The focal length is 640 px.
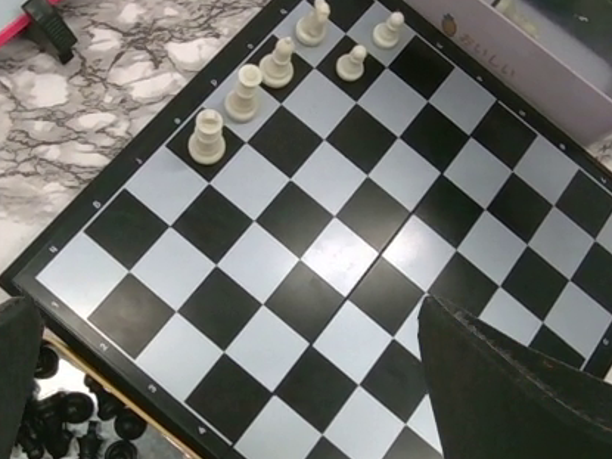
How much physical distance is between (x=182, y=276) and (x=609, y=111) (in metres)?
0.26

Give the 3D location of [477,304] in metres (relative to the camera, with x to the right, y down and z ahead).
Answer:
(0.093, 0.042, 0.361)

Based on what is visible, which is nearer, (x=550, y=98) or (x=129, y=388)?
(x=129, y=388)

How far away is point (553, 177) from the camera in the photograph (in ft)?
1.29

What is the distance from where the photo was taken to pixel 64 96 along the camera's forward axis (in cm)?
35.1

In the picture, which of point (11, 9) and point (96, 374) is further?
point (11, 9)

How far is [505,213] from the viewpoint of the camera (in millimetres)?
379

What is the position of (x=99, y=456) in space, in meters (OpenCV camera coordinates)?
(-0.103, 0.113, 0.309)

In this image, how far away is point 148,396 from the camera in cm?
30.8

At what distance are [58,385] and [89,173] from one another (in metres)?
0.11

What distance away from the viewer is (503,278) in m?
0.37

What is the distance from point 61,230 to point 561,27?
1.139 ft

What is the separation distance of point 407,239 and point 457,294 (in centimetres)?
4.1

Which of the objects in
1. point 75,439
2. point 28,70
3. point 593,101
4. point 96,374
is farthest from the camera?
point 593,101

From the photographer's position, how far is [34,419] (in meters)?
0.30

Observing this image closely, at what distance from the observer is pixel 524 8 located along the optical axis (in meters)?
0.44

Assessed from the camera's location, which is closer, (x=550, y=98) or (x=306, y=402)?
(x=306, y=402)

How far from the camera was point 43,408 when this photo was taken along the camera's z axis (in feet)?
0.97

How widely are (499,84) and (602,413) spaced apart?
0.35 m

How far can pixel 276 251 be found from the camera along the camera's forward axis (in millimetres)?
340

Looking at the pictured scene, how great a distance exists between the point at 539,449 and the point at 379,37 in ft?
1.07

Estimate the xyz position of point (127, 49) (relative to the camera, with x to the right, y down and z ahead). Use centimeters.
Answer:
(-10.5, -10.5, 36.7)

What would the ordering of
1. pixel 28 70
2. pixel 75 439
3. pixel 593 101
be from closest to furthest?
pixel 75 439
pixel 28 70
pixel 593 101
